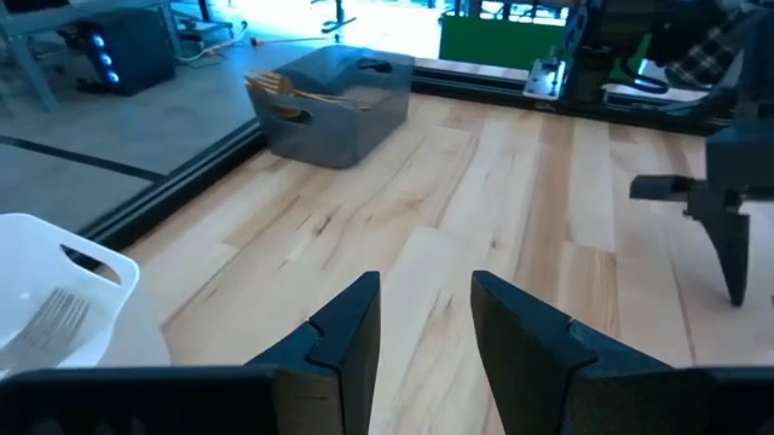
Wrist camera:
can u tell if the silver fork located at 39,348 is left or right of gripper Left
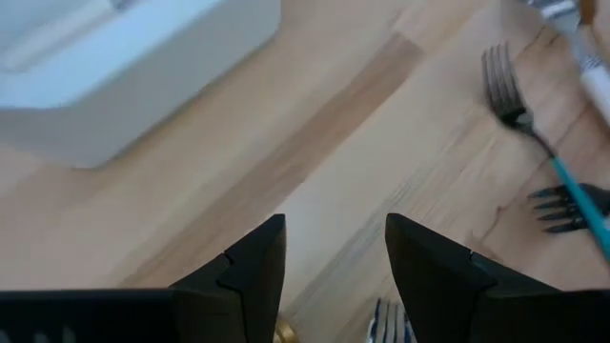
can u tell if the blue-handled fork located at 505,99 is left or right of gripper Right
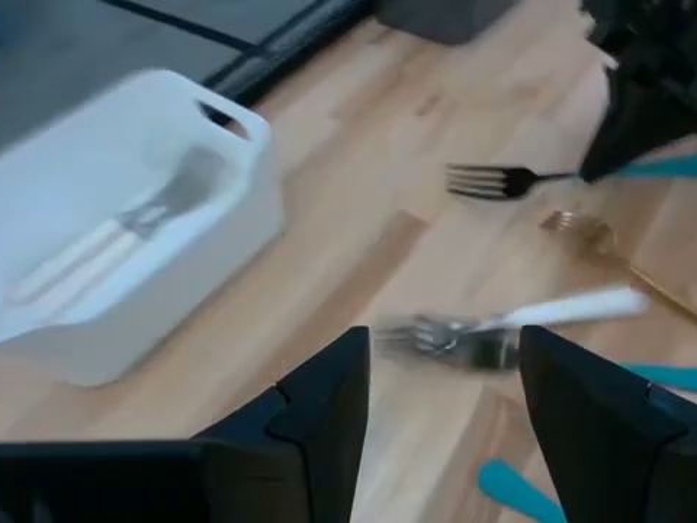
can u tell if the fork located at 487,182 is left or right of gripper Right
